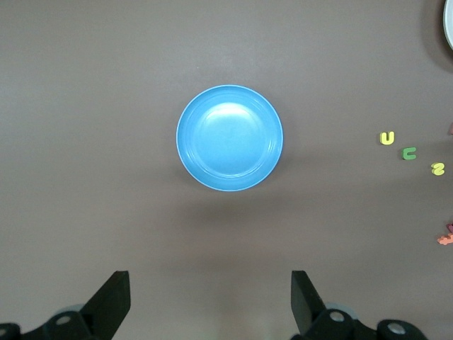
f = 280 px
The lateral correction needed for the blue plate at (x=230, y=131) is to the right.
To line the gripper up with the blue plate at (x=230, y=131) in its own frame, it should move 0.01 meters to the right and 0.11 meters up.
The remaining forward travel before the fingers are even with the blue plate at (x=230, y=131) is 0.37 meters.
